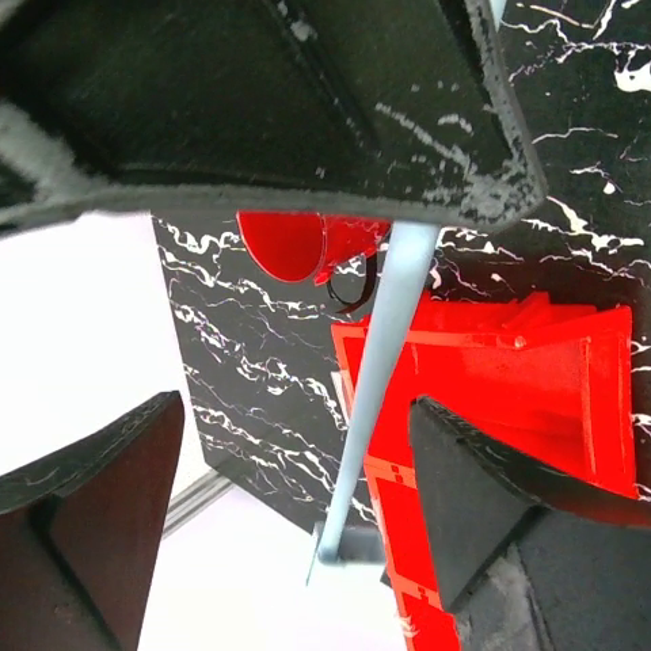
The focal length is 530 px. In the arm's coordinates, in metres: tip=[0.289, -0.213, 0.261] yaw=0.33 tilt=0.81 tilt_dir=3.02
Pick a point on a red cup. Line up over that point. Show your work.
Red cup: at (296, 247)
Going straight down, the gripper lands at: (592, 205)
Error right in the picture ≈ -0.186 m
Error up in the picture ≈ -0.063 m
Picture right, in the arm's axes = (cos(yaw), sin(yaw)) = (cos(0.33), sin(0.33)) = (0.946, 0.324)
Picture up, in the arm's axes = (-sin(yaw), cos(yaw)) = (-0.324, 0.946)
Move = error right · picture right + error up · picture up = -0.186 · (0.946, 0.324) + (-0.063) · (-0.324, 0.946) = (-0.156, -0.120) m
New position = tip + move = (0.289, -0.213) + (-0.156, -0.120) = (0.133, -0.333) m
Length of the move = √((-0.156)² + (-0.120)²) = 0.197 m
Already lined up (within 0.02 m)? 0.197 ≥ 0.02, so no
